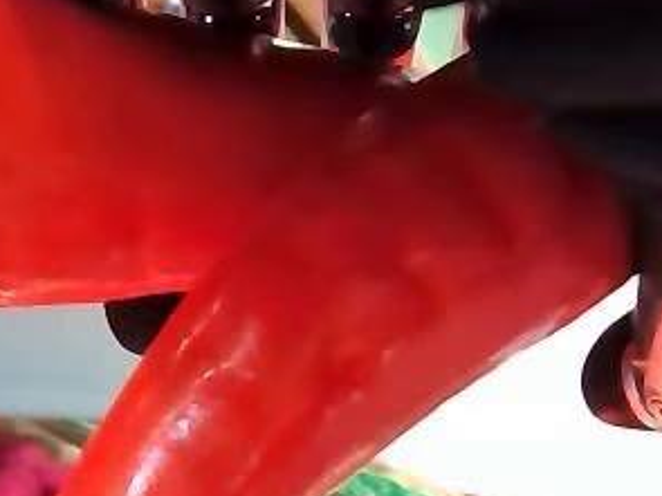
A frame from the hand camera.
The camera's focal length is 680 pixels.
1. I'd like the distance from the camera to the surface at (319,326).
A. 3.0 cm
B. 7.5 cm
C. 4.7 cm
B
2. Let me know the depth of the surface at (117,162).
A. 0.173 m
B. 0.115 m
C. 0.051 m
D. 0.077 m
D
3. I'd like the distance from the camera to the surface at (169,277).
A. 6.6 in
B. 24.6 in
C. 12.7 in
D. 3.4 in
D
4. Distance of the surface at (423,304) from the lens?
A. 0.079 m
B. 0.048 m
A
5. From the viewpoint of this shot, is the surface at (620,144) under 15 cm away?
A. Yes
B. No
A
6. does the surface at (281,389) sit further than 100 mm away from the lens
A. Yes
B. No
B
